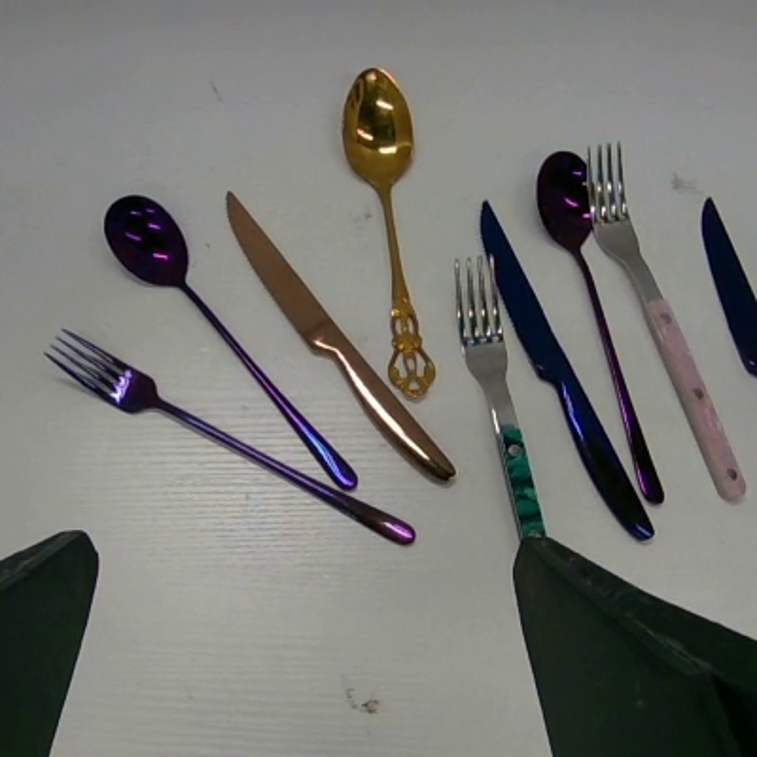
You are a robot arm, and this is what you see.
- If the gripper slid straight sideways into the purple spoon seen at [142, 235], which side of the purple spoon seen at [142, 235], as the camera sees it, would not take the hit, left or right?
- Left
- To approach the gold spoon seen at [379, 133] from the side facing the purple spoon seen at [142, 235], do I come in from the right or left, in the camera view?
- Left
- Suppose the dark blue knife seen at [542, 349] is to be moved into the gold spoon seen at [379, 133]'s column of the photo. Is the needed shift toward the right?
- No
- Is the gripper's left side, from the camera's view, the side facing the dark blue knife seen at [542, 349]?
- No
